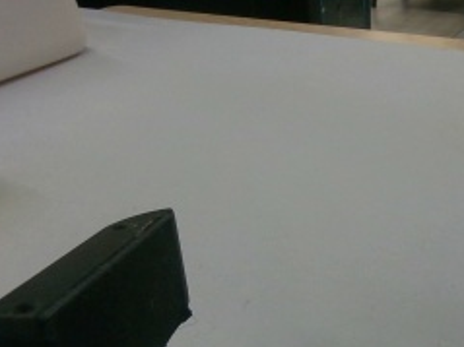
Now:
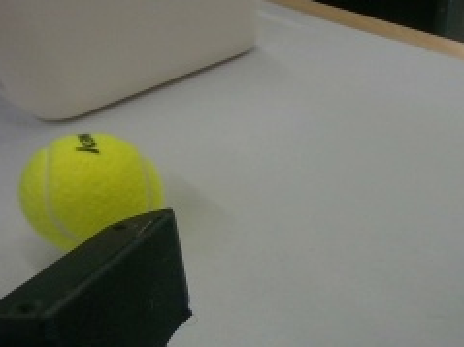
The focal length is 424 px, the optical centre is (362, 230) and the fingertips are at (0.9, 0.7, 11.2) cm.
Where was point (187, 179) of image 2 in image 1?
[2, 174]
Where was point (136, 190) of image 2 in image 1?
out of view
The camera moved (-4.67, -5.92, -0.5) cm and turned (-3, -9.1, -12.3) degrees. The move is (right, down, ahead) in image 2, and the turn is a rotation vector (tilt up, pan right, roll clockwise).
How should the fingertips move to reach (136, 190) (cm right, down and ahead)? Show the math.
In image 1: out of view, so can't triangulate
Depth by eye ≈ 21.8 cm
Right of the camera = (x − centre x) × depth ÷ focal length = (136 − 362) × 21.8 ÷ 424 = -11.6 cm
Down from the camera = (y − centre y) × depth ÷ focal length = (190 − 230) × 21.8 ÷ 424 = -2.1 cm
Offset = (right, down, depth) − fingertips = (-11.6, -2.1, 21.8) − (0.9, 0.7, 11.2) = (-12.5, -2.8, 10.6) cm
Is that point where the fingertips would close? no
